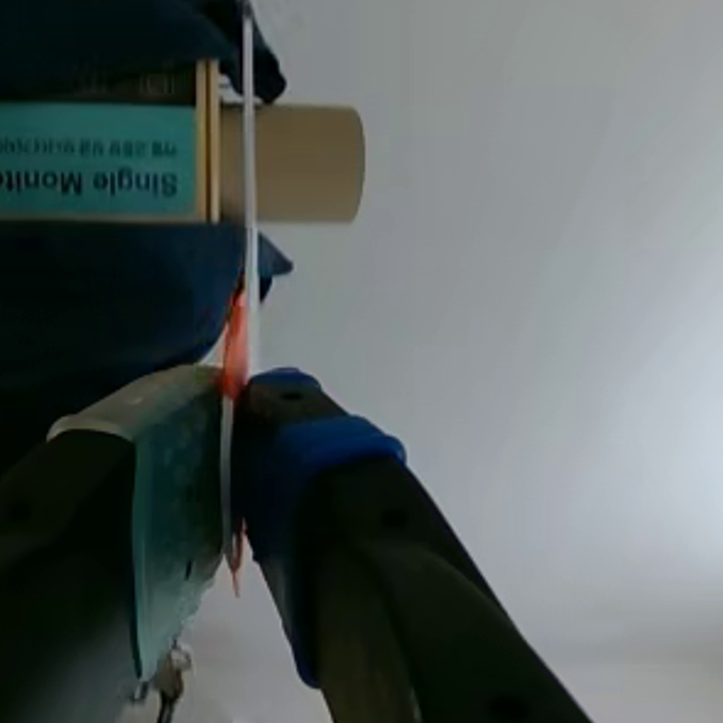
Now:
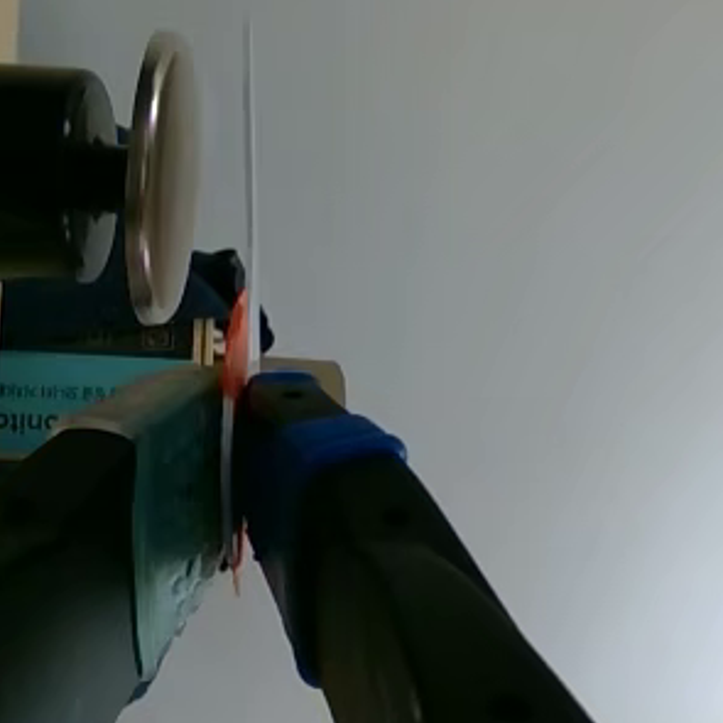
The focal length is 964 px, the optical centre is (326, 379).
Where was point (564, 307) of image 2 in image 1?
[602, 50]
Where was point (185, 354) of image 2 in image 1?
[187, 100]
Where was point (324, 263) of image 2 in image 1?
[340, 4]
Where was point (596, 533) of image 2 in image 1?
[624, 293]
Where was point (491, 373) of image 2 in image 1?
[520, 125]
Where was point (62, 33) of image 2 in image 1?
out of view
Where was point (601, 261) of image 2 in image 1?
out of view
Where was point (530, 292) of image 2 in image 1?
[565, 33]
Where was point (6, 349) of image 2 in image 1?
out of view
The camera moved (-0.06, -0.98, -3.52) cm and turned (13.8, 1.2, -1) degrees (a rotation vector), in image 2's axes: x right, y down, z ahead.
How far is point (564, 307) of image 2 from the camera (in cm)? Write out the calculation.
In image 1: (602, 50)
Lens distortion: small
Corrected for the turn = (602, 50) rotated by (-13.8, -1.2, 1) degrees = (571, 299)
Disparity in y = 299 - 307 = -8 px, too small to triangulate
Estimated depth ≈ 113.3 cm
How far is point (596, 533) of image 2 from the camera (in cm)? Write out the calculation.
In image 1: (624, 293)
Lens distortion: small
Corrected for the turn = (624, 293) rotated by (-13.8, -1.2, 1) degrees = (604, 531)
Disparity in x = 604 - 596 = 8 px, too small to triangulate
Estimated depth ≈ 137.4 cm
